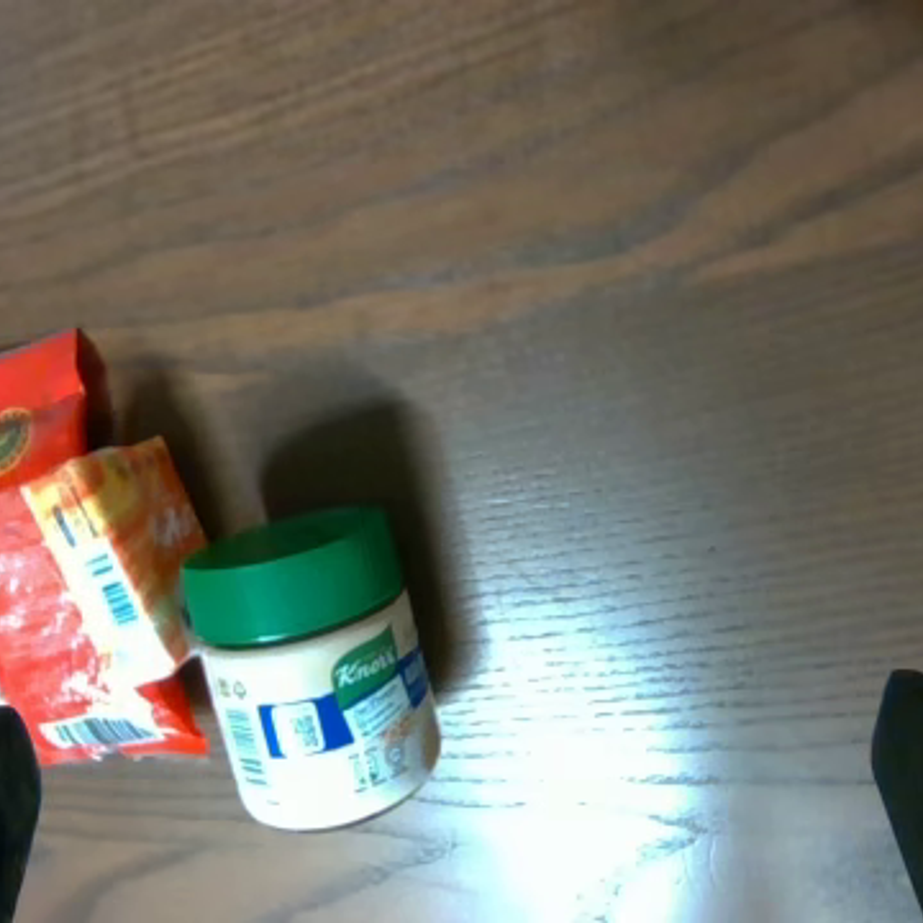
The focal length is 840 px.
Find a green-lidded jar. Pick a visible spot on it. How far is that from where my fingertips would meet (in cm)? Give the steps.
Where the fingertips would meet: at (431, 763), depth ≈ 9.5 cm
Green-lidded jar: at (296, 593), depth ≈ 23.2 cm
Ahead = object depth − fingertip depth = 23.2 − 9.5 = 13.7 cm
Right of the fingertips ≈ -3.8 cm
Down from the fingertips ≈ 0.3 cm
Straight-line distance = √(ahead² + right² + down²) = √(13.7² + (-3.8)² + 0.3²) = 14.2 cm
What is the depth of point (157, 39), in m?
0.27
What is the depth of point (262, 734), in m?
0.24
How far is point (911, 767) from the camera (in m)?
0.09
